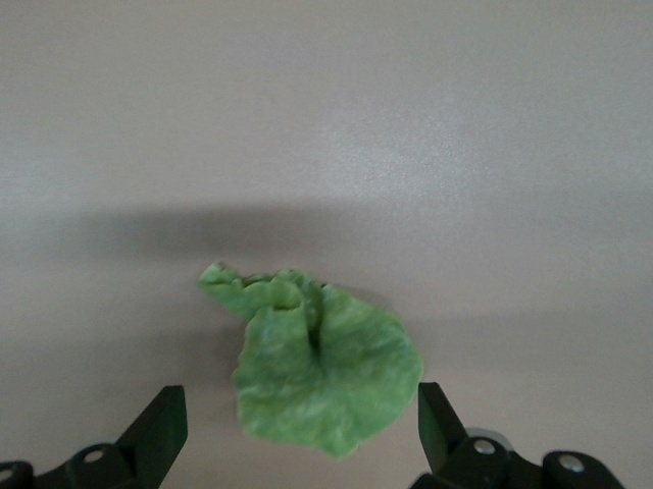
**Question:** Length of the straight line joining the point at (274, 297) and the point at (598, 171) in inches? Round it.
**Answer:** Around 8 in

**Question:** Distance of the point at (71, 66) from the lens in inches? Round it.
**Answer:** Around 8 in

**Question:** Is the point at (206, 282) at less than 6 in from the camera?
**Answer:** No

**Question:** Estimate depth: the point at (436, 397). Answer in inches. Round it.
**Answer:** Around 5 in

**Question:** Tell me the distance between the camera and the point at (295, 118). Answer in inches. Round it.
**Answer:** Around 9 in

**Question:** So how far away from us is the point at (598, 171) in this picture in inches? Round it.
**Answer:** Around 9 in

**Question:** Calculate the distance from the point at (71, 66) to the point at (436, 397). Answer in inches. Round it.
**Answer:** Around 10 in

**Question:** For this image, determine the depth of the point at (274, 297). Answer in inches. Round it.
**Answer:** Around 9 in

